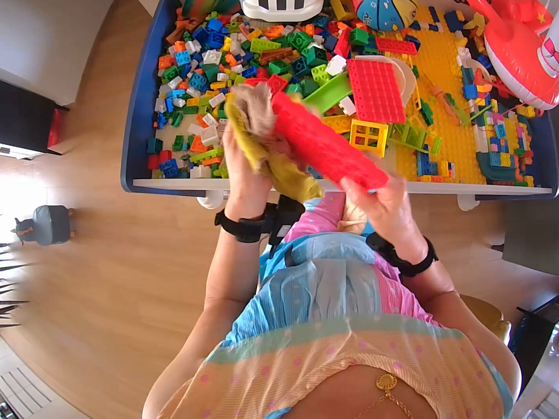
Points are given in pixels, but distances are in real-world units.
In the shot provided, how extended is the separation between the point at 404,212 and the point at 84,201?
172.3 cm

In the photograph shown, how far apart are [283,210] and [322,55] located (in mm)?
305

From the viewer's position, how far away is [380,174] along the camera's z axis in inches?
8.01

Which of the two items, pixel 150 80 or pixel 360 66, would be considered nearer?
pixel 360 66

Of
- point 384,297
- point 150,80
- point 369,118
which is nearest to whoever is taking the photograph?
point 384,297

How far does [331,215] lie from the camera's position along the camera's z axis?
1.812ft

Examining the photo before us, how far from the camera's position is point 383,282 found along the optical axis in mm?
267

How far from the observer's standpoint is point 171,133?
0.468m

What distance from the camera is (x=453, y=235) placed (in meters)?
0.999

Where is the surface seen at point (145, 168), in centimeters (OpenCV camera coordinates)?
(-28.2, -8.2, 45.2)

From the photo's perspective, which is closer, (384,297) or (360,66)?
(384,297)

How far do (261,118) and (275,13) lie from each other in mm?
342

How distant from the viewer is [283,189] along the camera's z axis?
31.4 cm

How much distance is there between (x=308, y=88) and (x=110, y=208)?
4.584ft

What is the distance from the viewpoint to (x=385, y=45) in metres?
0.396

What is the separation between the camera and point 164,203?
50.44 inches

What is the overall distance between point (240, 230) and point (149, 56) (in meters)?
0.423

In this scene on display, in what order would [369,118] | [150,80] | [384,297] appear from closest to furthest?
[384,297] → [369,118] → [150,80]

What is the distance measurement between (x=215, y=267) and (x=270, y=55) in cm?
40.1

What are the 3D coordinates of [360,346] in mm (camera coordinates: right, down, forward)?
(71, 121, 181)

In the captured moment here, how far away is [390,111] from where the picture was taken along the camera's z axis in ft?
1.227

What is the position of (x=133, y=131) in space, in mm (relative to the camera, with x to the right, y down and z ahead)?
(-283, -149, 394)
